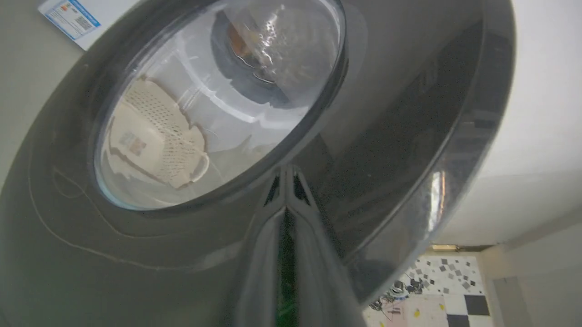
**Question:** Let me know whether the spot at pixel [85, 25] is farther from the camera than 100 centimeters.
**Answer:** no

